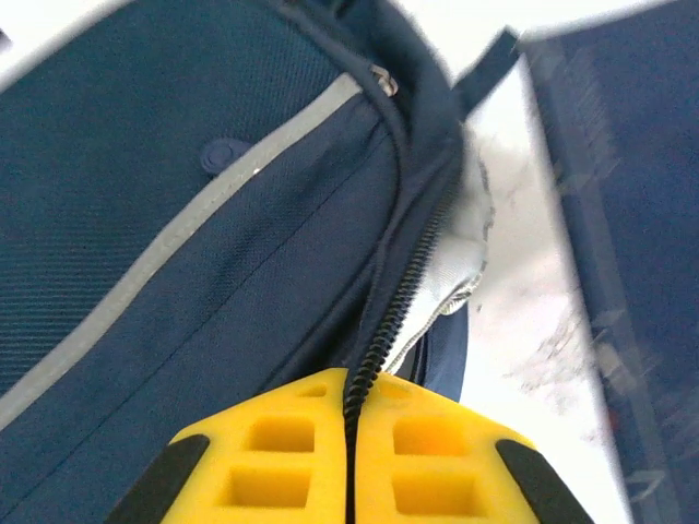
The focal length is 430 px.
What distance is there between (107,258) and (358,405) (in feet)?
0.47

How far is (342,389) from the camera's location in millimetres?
79

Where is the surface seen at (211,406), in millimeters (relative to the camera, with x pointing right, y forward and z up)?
(-52, 161, -56)

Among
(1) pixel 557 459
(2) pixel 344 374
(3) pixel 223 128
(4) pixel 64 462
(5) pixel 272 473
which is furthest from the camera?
(1) pixel 557 459

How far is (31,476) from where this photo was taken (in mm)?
149

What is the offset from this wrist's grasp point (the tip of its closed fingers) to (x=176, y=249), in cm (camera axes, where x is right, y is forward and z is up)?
(-7.1, 8.0, 3.4)

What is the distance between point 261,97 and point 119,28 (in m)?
0.08

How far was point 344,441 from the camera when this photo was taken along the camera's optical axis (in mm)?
63

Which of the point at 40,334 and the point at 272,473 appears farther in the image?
the point at 40,334

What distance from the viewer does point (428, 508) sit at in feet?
0.20

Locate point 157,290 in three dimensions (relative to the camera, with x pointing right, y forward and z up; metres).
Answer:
(-0.076, 0.170, -0.012)

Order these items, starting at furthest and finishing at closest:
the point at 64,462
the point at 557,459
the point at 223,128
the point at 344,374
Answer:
the point at 557,459 > the point at 223,128 > the point at 64,462 > the point at 344,374

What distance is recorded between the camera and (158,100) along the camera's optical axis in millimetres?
202

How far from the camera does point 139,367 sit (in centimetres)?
16.2

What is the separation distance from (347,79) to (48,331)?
16.9cm

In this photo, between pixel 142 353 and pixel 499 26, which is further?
pixel 499 26

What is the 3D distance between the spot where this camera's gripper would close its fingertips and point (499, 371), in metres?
0.20

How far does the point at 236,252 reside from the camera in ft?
0.58

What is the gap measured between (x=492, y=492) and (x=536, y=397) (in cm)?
23.8

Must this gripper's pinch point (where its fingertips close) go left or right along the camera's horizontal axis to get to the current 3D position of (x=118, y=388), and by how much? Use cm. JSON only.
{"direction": "left", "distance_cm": 8.7}

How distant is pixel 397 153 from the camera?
0.20 meters

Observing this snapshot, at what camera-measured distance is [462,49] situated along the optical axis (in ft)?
1.00

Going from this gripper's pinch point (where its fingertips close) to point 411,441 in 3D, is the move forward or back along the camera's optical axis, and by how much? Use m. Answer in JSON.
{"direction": "back", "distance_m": 0.023}

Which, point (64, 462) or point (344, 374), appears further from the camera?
point (64, 462)

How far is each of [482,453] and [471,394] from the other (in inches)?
8.27

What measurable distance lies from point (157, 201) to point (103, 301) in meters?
0.05

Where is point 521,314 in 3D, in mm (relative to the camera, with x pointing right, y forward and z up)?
(111, 272, -35)
